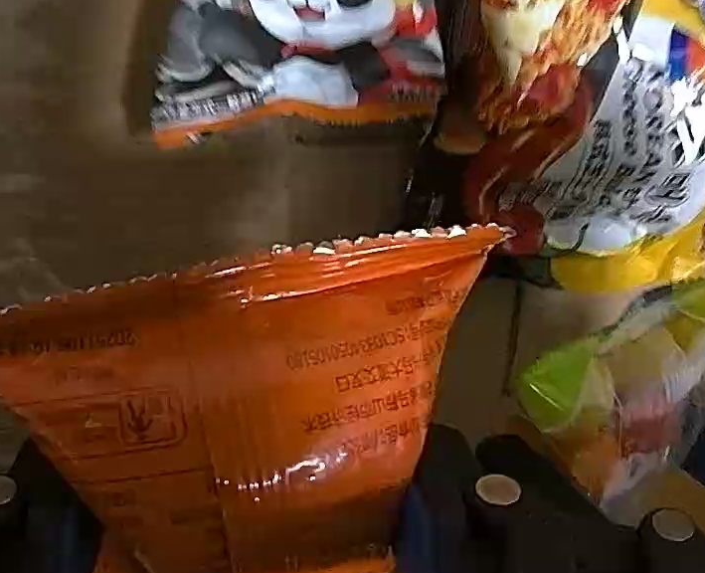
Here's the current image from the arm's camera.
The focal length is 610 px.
(1) how far away is the spot at <373, 397> from the camera in this shot
[mm] Number only.
Solution: 78
(2) Under 300 mm from the camera, the spot at <640, 114>? Return a boolean.
Solution: True
(3) Do you think the spot at <302, 99> or the spot at <508, 551> is closer to the camera?
Solution: spot at <508, 551>
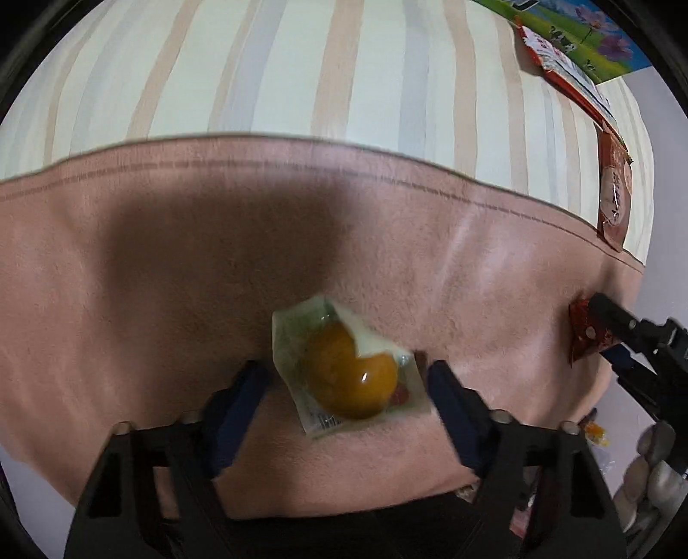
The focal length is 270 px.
(4) how far away is the spot at <236, 419> from the camera in this shot
[mm] Number only.
Solution: 78
(5) Under 100 mm from the camera, the spot at <211, 435>? Return a boolean.
Solution: True
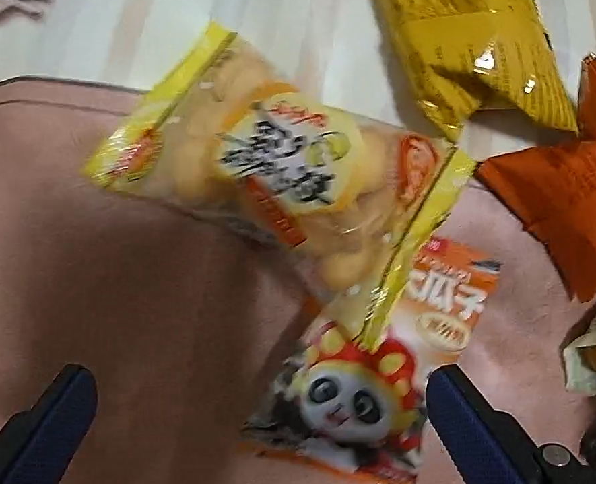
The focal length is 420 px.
(6) how far away is the spot at <539, 190> from the camera in this shot
[mm] Number only.
Solution: 162
(7) Under 240 mm from the camera, the spot at <174, 1>? Return a boolean.
Solution: True
